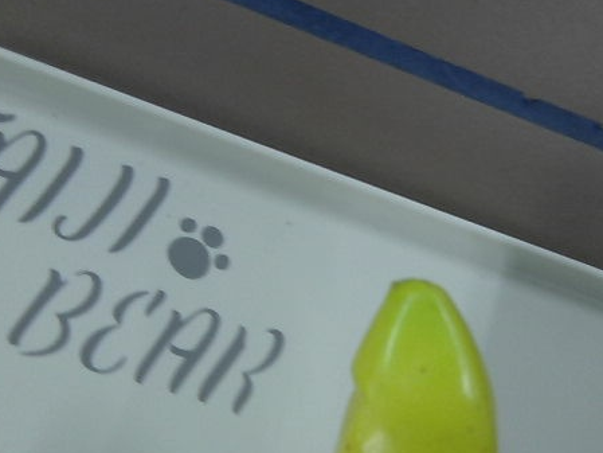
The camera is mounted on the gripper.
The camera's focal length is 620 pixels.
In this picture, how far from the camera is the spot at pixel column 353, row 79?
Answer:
22.1 centimeters
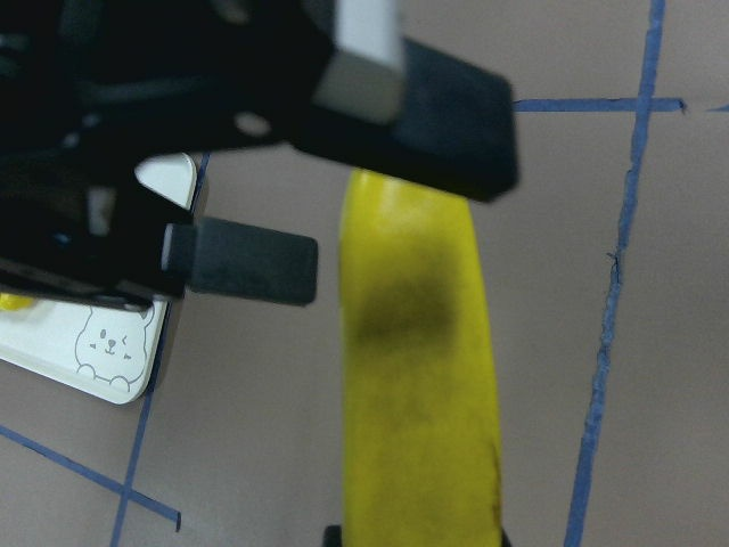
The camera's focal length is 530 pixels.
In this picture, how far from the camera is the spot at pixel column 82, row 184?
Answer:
13.3 centimeters
